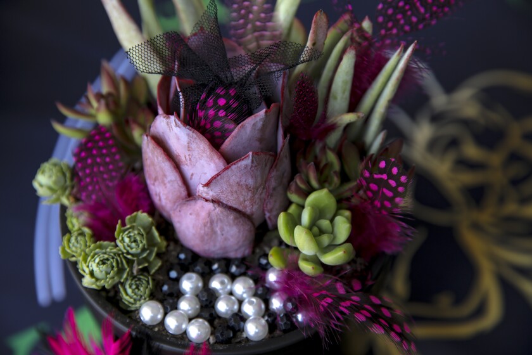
the green succulent rosette at (315, 233) width (inches) = 1.2
